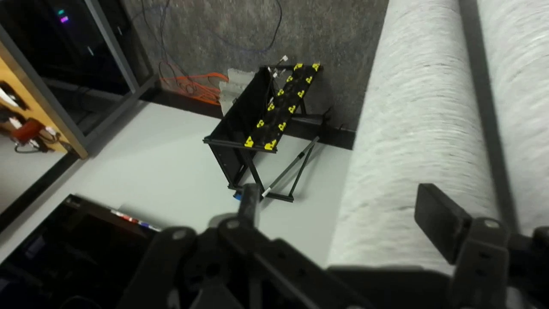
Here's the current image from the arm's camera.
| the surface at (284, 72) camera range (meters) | 1.76 |
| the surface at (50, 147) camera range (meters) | 2.04 |
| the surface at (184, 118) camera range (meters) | 2.16 |
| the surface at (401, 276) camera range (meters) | 0.09 |
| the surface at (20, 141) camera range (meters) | 1.90 |
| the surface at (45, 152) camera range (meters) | 2.03 |
